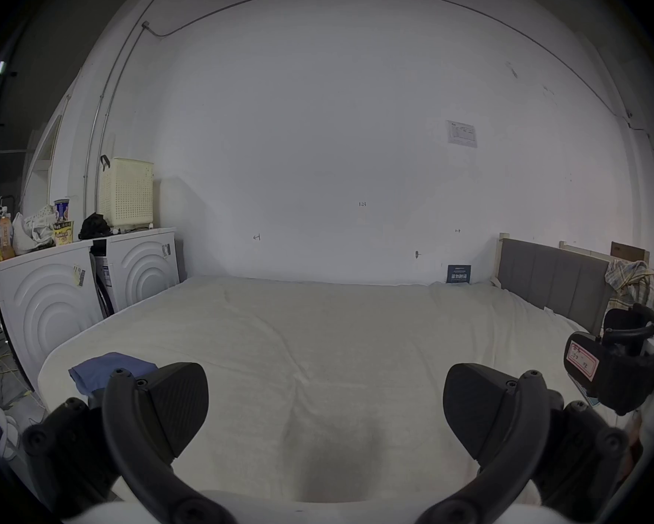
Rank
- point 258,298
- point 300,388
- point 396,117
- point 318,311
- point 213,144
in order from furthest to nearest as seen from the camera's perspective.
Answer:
1. point 213,144
2. point 396,117
3. point 258,298
4. point 318,311
5. point 300,388

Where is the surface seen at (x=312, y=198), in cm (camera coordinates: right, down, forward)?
(-8.3, -37.3, 120.2)

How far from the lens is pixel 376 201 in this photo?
3.844 ft

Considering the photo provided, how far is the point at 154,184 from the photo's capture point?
4.206 feet

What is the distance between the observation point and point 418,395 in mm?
384

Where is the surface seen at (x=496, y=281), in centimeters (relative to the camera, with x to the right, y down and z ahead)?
(107.8, 12.5, 107.1)

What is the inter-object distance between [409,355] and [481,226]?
1082 millimetres

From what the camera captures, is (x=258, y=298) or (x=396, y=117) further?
(x=396, y=117)

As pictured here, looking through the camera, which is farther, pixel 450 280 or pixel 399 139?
pixel 450 280

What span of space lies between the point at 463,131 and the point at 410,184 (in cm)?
56.5

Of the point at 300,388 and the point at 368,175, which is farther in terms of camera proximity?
the point at 368,175

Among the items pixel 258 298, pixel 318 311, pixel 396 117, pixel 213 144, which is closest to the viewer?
pixel 318 311

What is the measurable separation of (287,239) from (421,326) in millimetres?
891

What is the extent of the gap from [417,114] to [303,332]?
136.2 centimetres

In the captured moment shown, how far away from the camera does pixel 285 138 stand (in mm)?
1144

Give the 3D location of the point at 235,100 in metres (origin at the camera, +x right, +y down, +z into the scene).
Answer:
(-0.629, -1.128, 1.102)

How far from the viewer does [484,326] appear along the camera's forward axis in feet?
2.021

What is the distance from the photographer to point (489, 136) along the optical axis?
99.1cm

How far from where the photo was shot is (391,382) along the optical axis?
43.4cm

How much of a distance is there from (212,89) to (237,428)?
6.325 feet

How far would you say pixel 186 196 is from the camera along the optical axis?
1.274 meters

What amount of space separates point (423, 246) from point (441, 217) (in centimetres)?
21.4

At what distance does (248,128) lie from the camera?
1.145 m
